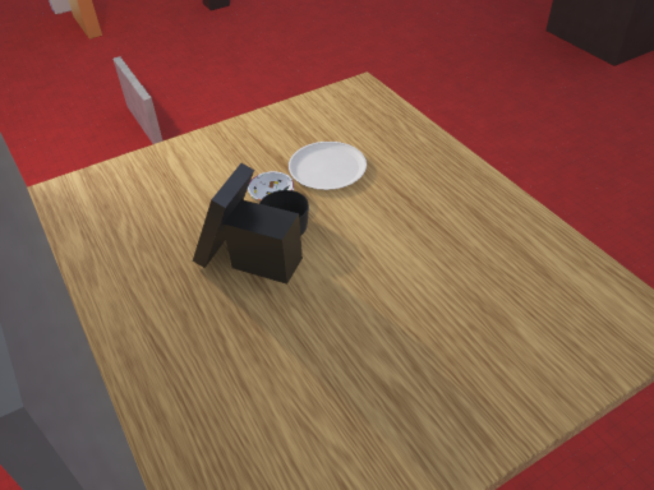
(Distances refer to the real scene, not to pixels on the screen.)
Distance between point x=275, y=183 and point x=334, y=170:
0.12 meters
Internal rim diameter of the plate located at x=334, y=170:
0.15 meters
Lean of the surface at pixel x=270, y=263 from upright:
0 degrees
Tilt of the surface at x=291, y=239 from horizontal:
89 degrees
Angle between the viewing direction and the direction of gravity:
45 degrees
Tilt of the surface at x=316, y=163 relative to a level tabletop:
0 degrees
